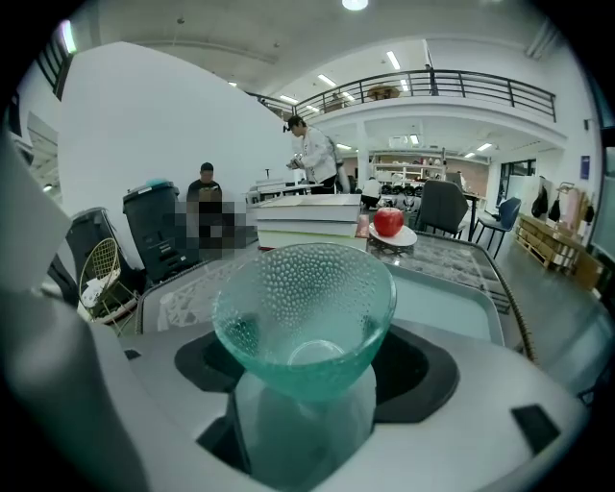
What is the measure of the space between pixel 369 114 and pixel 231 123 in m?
3.30

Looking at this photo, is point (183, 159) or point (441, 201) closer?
point (441, 201)

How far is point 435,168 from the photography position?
100.91 inches

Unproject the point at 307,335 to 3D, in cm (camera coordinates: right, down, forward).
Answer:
(-0.1, 7.6, 11.2)

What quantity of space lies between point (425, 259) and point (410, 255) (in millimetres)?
34

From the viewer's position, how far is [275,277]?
98mm

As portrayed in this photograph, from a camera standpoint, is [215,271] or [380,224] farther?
[380,224]

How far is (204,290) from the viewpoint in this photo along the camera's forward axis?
24.4cm

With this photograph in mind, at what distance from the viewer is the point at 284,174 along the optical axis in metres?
3.00

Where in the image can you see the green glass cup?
(302, 299)

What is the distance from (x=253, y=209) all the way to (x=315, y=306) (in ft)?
0.86

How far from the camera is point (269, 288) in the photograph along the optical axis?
0.10 metres

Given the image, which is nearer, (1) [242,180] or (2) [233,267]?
(2) [233,267]

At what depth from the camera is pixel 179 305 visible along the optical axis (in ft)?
0.67

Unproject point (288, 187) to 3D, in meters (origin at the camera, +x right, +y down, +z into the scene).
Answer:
(-0.184, -0.539, 1.299)

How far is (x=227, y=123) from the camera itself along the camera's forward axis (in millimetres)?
1748

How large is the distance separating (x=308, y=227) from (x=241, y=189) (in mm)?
2455

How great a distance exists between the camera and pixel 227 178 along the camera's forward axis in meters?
2.02
